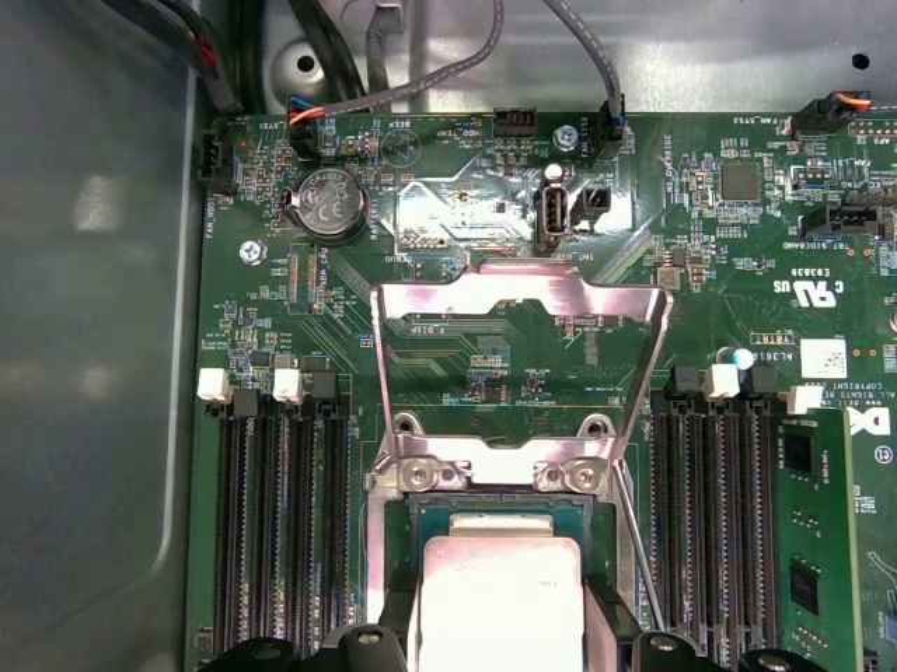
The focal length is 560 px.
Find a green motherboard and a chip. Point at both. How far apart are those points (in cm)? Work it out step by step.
Green motherboard: pixel (715, 195), depth ≈ 16.5 cm
Chip: pixel (739, 175), depth ≈ 16.5 cm
Gap in the image plane ≈ 0.9 cm
Depth gap = 16.5 − 16.5 = 0.0 cm
Distance = √(gap in the image plane² + depth gap²) = √(0.9² + 0.0²) = 0.9 cm
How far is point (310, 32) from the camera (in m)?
0.186
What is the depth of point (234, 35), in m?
0.185
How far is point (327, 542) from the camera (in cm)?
15.7
